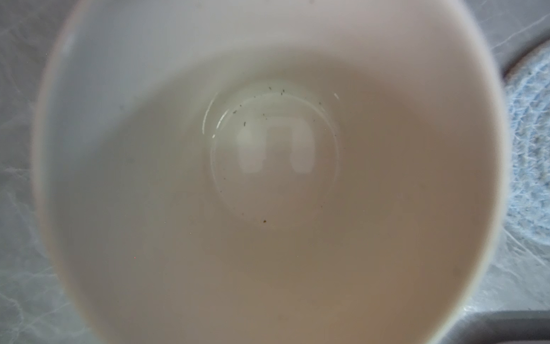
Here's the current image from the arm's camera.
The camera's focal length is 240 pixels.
In this photo, of the spot at pixel column 301, row 326 and the spot at pixel column 30, row 47, the one closer to the camera is the spot at pixel column 301, row 326.
Measured from the camera, the spot at pixel column 2, row 318 is 15 cm away.
Comparing the spot at pixel column 519, row 110 and the spot at pixel column 465, row 333, the more distant object is the spot at pixel column 465, row 333.
